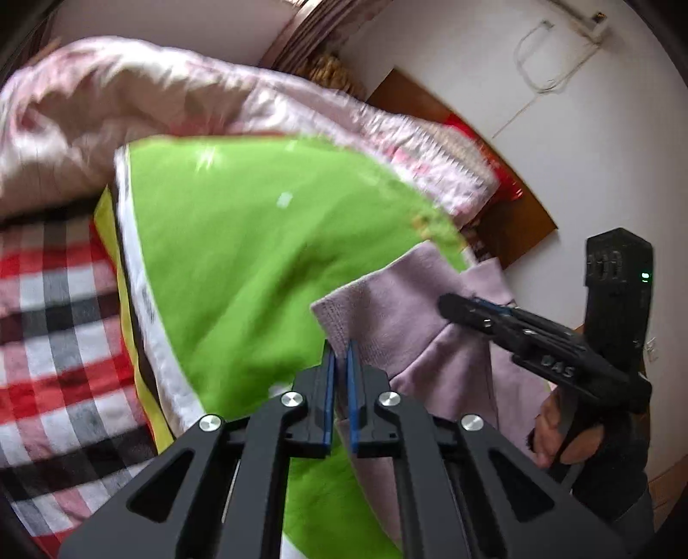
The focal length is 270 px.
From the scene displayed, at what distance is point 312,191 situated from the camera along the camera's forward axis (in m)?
0.24

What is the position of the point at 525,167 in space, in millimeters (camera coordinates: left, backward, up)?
(-1103, -1216, 716)

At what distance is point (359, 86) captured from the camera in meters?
1.51

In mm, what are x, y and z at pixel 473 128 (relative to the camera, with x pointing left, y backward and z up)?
(-811, -1298, 970)

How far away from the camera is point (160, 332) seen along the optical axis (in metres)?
0.13

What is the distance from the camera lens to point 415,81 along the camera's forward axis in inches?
55.52

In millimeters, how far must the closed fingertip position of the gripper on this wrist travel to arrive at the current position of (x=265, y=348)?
46

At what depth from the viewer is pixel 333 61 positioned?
4.169 feet

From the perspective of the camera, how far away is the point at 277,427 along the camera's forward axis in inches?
2.61

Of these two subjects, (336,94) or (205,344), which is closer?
(205,344)

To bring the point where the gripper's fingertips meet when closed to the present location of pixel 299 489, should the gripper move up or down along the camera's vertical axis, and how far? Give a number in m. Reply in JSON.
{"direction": "down", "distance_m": 0.077}

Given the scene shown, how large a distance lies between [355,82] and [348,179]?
5.758ft

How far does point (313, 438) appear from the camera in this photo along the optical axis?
6.6 cm

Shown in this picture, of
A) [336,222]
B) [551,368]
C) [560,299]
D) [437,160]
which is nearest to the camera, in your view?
[551,368]

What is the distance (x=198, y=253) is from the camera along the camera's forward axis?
0.16 meters

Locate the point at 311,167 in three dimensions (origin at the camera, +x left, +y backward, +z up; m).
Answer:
(0.034, -0.268, 0.128)

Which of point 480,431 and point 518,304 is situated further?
point 518,304

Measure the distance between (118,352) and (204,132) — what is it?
1.136 feet

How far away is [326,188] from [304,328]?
0.492 feet

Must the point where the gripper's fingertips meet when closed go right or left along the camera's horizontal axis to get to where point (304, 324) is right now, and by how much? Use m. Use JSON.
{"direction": "left", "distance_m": 0.023}

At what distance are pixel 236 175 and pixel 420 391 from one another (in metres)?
0.23

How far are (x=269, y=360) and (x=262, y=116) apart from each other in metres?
0.42

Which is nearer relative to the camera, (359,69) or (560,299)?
(560,299)

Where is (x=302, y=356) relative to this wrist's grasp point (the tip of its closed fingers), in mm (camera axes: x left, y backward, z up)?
(23, -19, -6)

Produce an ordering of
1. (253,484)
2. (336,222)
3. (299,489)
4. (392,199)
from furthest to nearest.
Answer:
(392,199) > (336,222) > (299,489) > (253,484)

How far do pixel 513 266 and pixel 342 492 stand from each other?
5.604 ft

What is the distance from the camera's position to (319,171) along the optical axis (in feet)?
0.88
